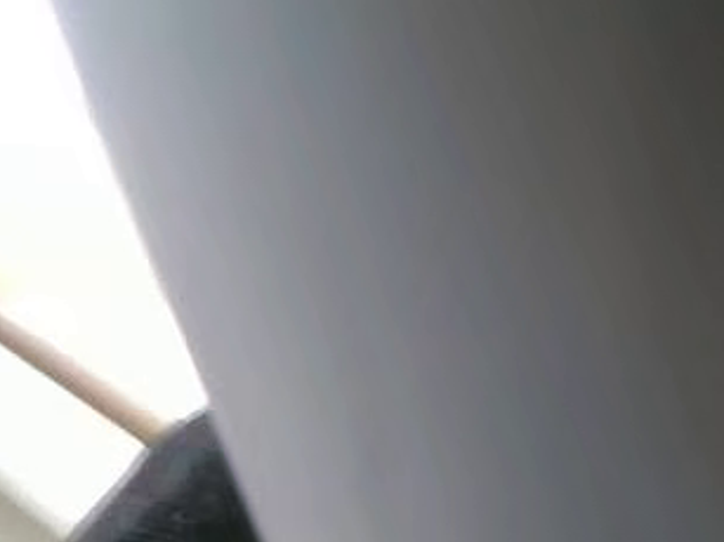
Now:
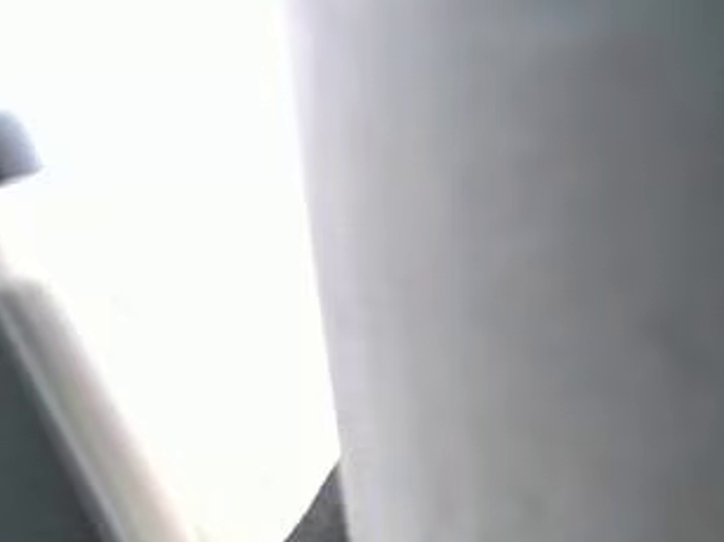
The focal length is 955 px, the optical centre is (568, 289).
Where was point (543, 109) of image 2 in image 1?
out of view
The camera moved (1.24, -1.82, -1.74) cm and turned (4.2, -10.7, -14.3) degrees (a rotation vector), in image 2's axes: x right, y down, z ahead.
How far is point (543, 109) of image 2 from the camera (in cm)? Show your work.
Same point in image 1: out of view, so can't triangulate
Depth by eye ≈ 4.5 cm
